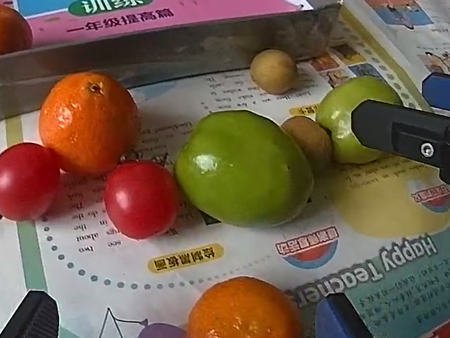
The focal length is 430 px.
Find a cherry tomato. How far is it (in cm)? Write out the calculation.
Position in the image: (139, 194)
Endpoints: (135, 162), (148, 238)
Size in pixels = sqrt((148 - 135)^2 + (238 - 162)^2) = 77 px
Actual size ≈ 2.9 cm
Distance = focal length * actual size / size in pixels = 430 * 2.9 / 77 = 16.2 cm
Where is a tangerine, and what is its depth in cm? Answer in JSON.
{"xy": [243, 323], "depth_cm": 12.5}
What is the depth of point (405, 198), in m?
0.197
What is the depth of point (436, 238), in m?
0.185
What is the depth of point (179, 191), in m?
0.168
